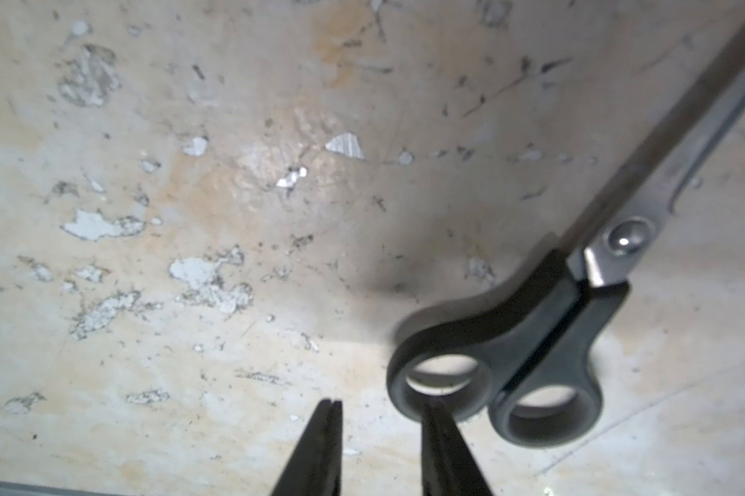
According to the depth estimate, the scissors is 9.1 centimetres from the camera.
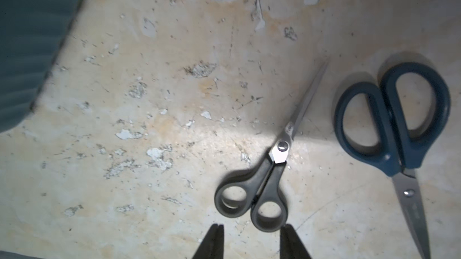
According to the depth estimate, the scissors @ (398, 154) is 13.0 centimetres from the camera.
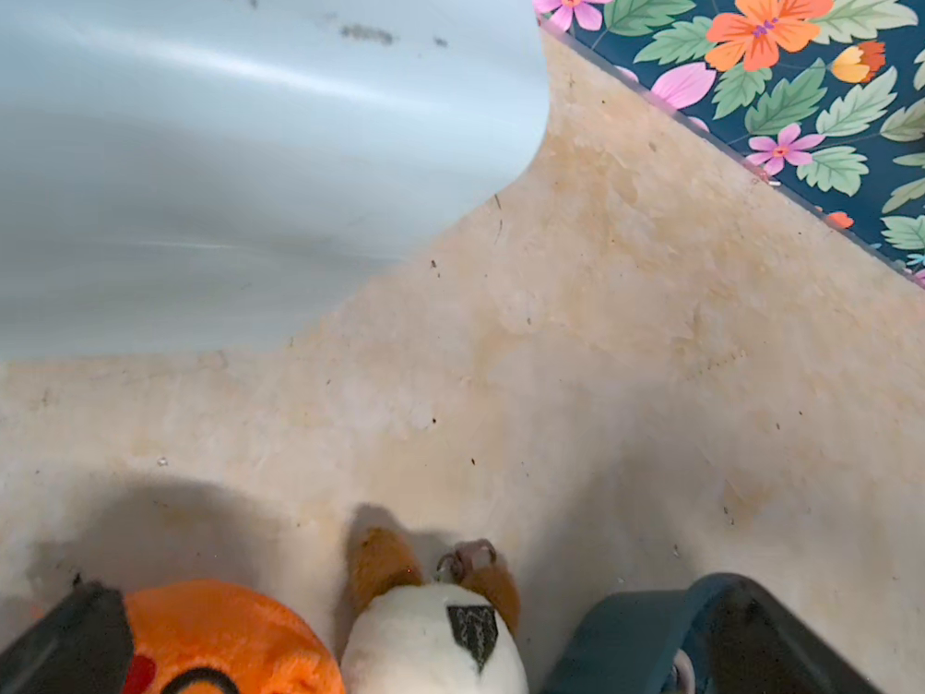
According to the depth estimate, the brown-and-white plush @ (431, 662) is 20.3 centimetres from the camera.
